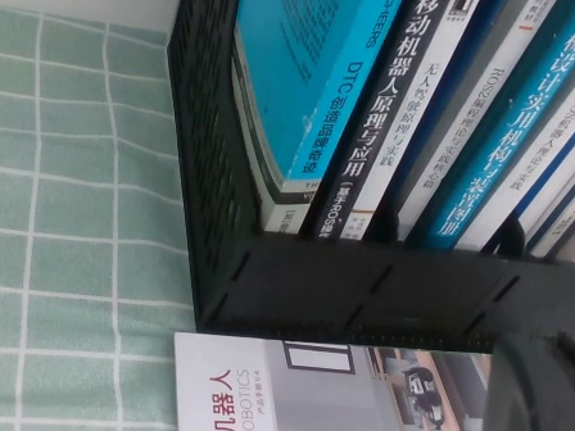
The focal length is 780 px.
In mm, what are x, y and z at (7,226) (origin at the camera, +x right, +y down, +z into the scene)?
(-165, 6, 456)

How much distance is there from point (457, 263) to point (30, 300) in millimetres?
238

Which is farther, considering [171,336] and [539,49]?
[171,336]

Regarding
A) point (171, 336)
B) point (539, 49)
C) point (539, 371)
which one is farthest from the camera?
point (171, 336)

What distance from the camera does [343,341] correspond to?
0.491 metres

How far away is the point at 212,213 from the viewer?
1.523 feet

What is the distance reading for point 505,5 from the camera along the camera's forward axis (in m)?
0.342

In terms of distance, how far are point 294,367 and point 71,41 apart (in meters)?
0.308

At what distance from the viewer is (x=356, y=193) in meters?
0.386

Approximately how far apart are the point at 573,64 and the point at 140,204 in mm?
277

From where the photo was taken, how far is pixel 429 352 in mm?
510

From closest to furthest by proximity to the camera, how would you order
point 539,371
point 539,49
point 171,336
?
point 539,371, point 539,49, point 171,336

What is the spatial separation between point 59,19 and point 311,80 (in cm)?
34.3

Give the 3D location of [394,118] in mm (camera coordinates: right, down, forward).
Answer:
(48, -43, 348)

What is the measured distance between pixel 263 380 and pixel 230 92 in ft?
0.540

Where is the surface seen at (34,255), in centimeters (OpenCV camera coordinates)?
(-14.7, 2.4, 45.0)

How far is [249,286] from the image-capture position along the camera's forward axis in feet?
1.392

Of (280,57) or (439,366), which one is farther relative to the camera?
(439,366)

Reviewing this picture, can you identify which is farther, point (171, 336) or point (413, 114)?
point (171, 336)

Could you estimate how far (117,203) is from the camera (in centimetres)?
49.9

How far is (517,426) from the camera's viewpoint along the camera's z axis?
10.2 centimetres

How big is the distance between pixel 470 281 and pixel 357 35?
210mm

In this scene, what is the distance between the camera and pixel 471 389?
502 millimetres
